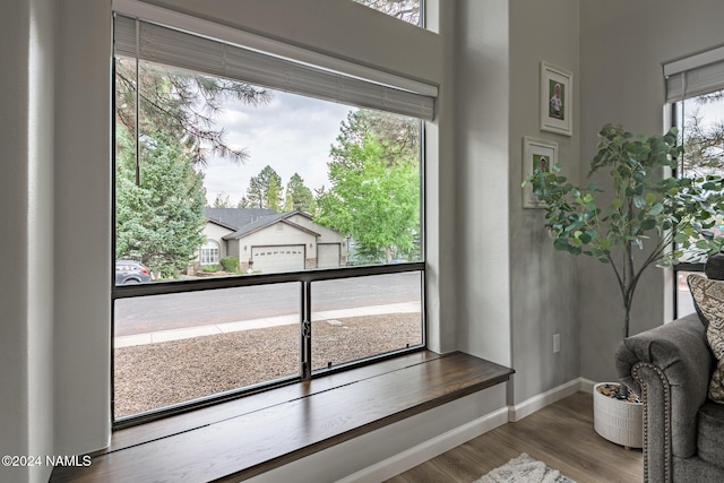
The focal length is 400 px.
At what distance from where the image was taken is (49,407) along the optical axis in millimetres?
1367

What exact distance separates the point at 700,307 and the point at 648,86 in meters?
1.44

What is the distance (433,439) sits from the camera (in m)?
2.00

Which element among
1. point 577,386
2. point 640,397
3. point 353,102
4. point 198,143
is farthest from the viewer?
point 577,386

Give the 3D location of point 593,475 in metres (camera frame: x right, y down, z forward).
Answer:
(1.06, 1.07, 1.82)

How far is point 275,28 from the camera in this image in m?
1.89

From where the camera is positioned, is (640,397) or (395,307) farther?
(395,307)

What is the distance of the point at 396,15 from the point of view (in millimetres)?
2496

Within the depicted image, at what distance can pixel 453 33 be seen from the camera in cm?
259

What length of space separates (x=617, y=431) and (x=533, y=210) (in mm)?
1260

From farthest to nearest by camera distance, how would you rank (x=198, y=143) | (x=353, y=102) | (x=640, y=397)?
(x=353, y=102) > (x=198, y=143) > (x=640, y=397)

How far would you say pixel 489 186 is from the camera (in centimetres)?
240

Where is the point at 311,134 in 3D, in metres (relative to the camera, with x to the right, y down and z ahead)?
(-0.28, -0.59, 2.19)

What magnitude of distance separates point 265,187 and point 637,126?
228 centimetres

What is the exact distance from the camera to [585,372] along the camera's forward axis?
8.88ft

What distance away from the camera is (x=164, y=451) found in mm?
1501

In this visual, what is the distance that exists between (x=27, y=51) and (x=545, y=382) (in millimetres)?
2894

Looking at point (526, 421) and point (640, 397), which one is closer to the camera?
point (640, 397)

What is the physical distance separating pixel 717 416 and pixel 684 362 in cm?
21

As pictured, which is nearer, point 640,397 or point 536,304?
point 640,397

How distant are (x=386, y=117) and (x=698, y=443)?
2.12 metres

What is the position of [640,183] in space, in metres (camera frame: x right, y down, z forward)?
(1.43, -0.30, 2.03)

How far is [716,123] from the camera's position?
2215 millimetres
